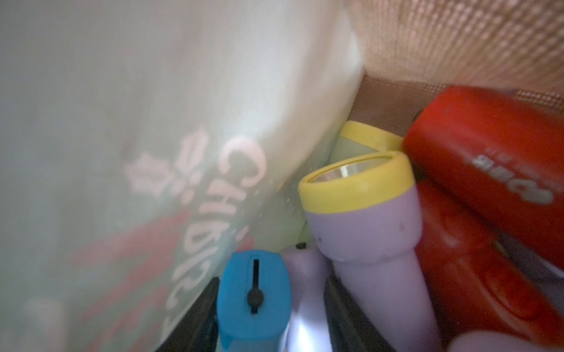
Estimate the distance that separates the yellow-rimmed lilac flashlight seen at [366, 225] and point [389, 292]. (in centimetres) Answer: 2.6 centimeters
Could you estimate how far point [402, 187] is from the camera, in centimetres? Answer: 7.4 centimeters
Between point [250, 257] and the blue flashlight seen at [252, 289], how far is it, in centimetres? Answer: 1.4 centimeters
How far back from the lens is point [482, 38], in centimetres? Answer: 5.4 centimeters
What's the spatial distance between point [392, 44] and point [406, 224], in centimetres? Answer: 6.4 centimeters
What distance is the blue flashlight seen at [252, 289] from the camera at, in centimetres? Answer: 8.0 centimeters
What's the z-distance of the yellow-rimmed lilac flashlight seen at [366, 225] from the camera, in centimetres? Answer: 7.3 centimeters
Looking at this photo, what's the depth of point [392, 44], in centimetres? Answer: 7.5 centimeters
